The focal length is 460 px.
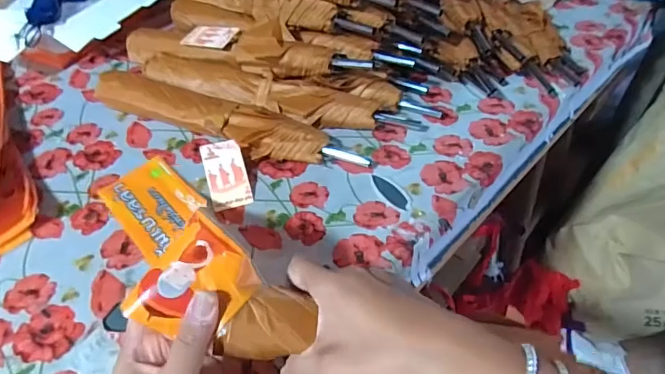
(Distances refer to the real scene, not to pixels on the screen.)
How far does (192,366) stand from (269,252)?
167mm

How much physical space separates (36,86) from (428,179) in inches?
21.49

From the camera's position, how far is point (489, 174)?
1.597 feet

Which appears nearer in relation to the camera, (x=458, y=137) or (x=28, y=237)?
(x=28, y=237)

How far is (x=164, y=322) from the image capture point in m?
0.283

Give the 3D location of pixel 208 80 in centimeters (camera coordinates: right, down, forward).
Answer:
(-15.2, -13.0, 55.8)

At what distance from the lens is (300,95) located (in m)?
0.531

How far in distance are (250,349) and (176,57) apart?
1.386 feet

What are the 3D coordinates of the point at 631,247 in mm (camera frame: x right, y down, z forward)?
(657, 133, 1005)

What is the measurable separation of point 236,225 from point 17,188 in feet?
0.789

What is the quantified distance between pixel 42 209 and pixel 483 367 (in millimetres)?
441

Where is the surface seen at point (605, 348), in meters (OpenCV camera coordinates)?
(0.631, 0.374, 1.060)

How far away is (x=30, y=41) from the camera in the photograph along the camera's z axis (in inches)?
23.71

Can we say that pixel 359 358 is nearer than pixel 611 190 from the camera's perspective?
Yes

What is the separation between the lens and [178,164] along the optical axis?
1.674 ft

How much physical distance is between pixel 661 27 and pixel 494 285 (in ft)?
1.874

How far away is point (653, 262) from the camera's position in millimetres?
1006

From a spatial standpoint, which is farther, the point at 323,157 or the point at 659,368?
the point at 659,368

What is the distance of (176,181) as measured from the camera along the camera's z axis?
0.488 meters

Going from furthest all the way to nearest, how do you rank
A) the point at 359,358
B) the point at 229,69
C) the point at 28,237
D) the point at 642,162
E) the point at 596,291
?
the point at 596,291 > the point at 642,162 > the point at 229,69 > the point at 28,237 > the point at 359,358

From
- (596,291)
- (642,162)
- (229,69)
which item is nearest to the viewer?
(229,69)

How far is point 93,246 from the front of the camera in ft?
1.424

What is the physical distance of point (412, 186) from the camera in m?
0.472
